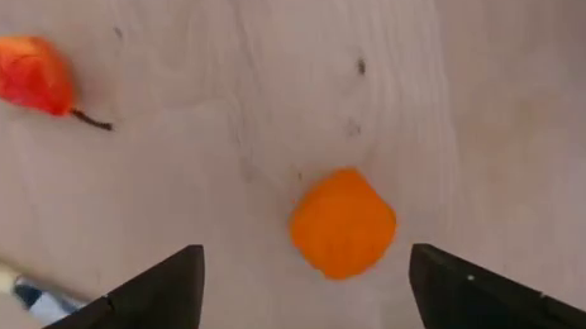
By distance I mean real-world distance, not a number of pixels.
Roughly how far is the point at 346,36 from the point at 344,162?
0.053 meters

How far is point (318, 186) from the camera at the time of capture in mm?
180

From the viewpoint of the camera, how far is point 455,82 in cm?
18.3

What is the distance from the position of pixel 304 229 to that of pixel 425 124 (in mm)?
71

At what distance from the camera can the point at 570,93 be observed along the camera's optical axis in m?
0.186

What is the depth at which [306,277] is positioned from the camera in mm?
187

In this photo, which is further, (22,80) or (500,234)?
(500,234)

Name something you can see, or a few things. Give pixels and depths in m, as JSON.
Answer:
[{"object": "stem", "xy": [91, 120], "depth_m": 0.174}]

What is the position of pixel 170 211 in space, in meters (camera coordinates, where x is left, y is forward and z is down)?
(0.055, 0.180, 0.021)

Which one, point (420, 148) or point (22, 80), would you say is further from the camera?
point (420, 148)

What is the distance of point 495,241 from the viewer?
0.628 ft

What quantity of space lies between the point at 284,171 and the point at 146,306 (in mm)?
119

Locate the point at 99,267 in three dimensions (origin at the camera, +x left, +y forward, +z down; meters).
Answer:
(0.089, 0.181, 0.048)

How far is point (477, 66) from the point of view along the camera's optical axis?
0.599ft

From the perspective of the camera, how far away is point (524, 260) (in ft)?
0.633

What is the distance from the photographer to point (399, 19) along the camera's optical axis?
17.9cm

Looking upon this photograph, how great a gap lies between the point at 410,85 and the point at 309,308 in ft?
0.360
